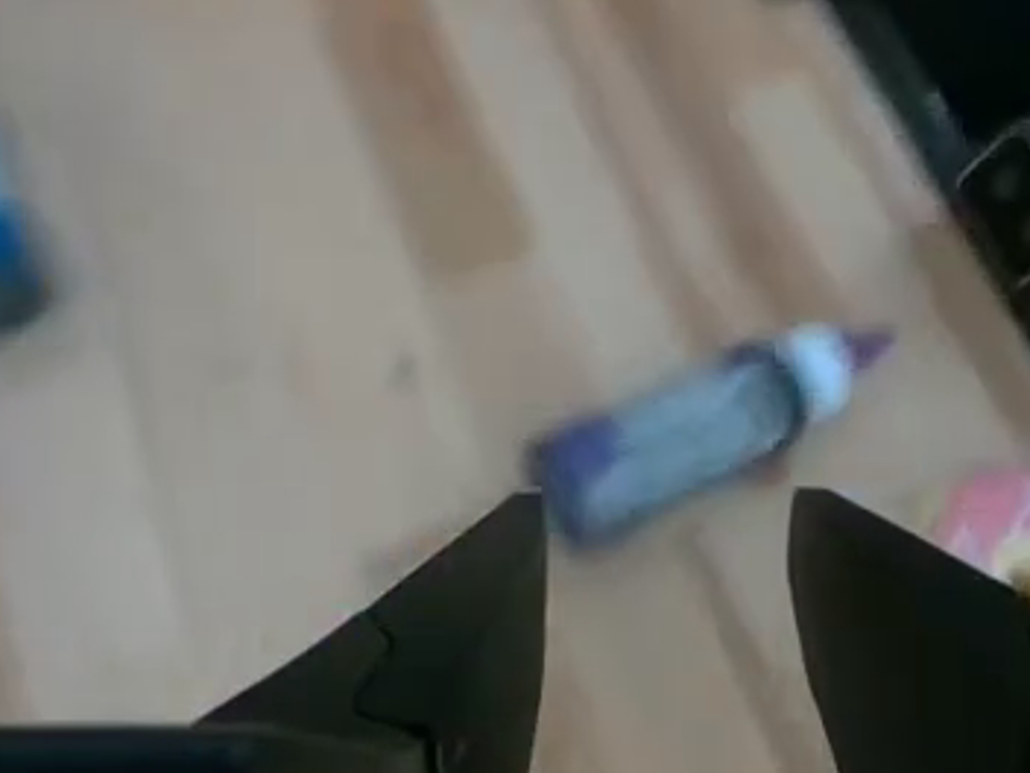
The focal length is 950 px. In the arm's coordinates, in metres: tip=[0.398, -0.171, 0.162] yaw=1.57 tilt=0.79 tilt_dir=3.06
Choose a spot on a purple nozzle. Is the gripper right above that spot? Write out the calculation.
Purple nozzle: pixel (870, 341)
Where the gripper would land: (586, 696)
Gap right in the picture ≈ 0.087 m
Gap up in the picture ≈ 0.104 m
Picture right, in the arm's axes = (cos(yaw), sin(yaw)) = (cos(1.57), sin(1.57)) = (0.001, 1.000)
Picture up, in the arm's axes = (-sin(yaw), cos(yaw)) = (-1.000, 0.001)
Move = gap right × picture right + gap up × picture up = 0.087 × (0.001, 1.000) + 0.104 × (-1.000, 0.001) = (-0.104, 0.087) m
Target = tip + move = (0.398, -0.171) + (-0.104, 0.087) = (0.294, -0.084) m
Length of the move = √((-0.104)² + 0.087²) = 0.136 m
Lined up (within 0.02 m)? 0.136 ≥ 0.02, so no
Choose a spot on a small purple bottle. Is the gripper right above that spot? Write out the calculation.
Small purple bottle: pixel (683, 440)
Where the gripper would land: (586, 696)
Gap right in the picture ≈ 0.024 m
Gap up in the picture ≈ 0.063 m
Picture right, in the arm's axes = (cos(yaw), sin(yaw)) = (cos(1.57), sin(1.57)) = (0.001, 1.000)
Picture up, in the arm's axes = (-sin(yaw), cos(yaw)) = (-1.000, 0.001)
Move = gap right × picture right + gap up × picture up = 0.024 × (0.001, 1.000) + 0.063 × (-1.000, 0.001) = (-0.063, 0.024) m
Target = tip + move = (0.398, -0.171) + (-0.063, 0.024) = (0.335, -0.147) m
Length of the move = √((-0.063)² + 0.024²) = 0.067 m
Lined up (within 0.02 m)? 0.067 ≥ 0.02, so no
